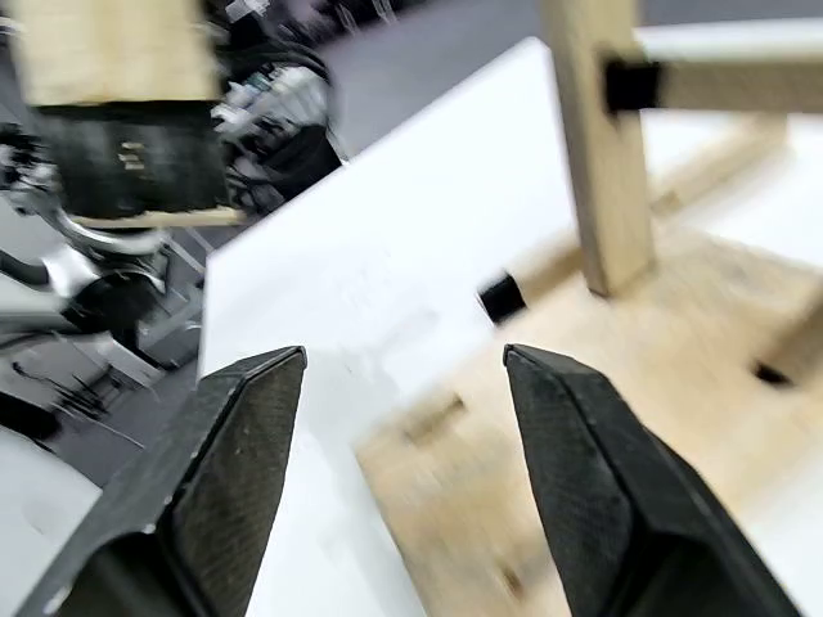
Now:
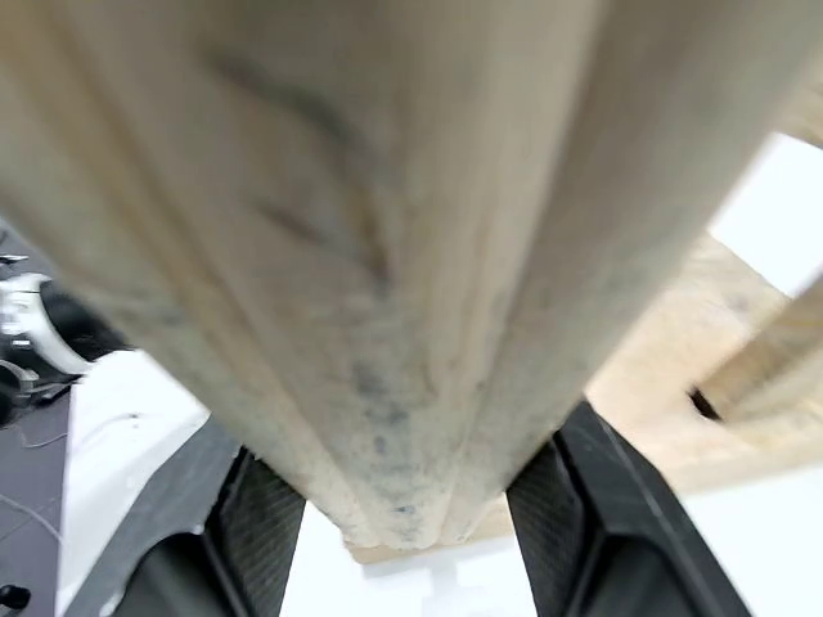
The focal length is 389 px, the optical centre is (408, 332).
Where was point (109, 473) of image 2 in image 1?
hidden
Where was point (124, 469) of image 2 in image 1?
hidden
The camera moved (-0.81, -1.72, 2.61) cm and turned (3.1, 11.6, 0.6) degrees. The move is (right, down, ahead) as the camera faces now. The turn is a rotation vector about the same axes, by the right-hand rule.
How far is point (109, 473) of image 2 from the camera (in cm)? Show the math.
In image 1: hidden, so can't triangulate
Estimated depth ≈ 30.9 cm
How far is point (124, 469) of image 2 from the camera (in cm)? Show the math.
In image 1: hidden, so can't triangulate
Estimated depth ≈ 30.7 cm
